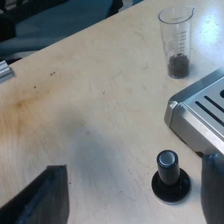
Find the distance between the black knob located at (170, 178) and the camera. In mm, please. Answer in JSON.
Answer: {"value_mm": 335}
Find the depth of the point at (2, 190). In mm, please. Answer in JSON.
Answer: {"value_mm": 433}
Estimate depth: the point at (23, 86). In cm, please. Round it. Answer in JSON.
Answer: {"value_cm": 59}
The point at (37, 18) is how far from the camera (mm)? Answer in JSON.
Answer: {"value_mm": 1408}
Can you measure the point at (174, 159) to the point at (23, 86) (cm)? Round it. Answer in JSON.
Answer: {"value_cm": 38}
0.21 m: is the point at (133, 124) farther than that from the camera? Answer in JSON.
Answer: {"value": true}
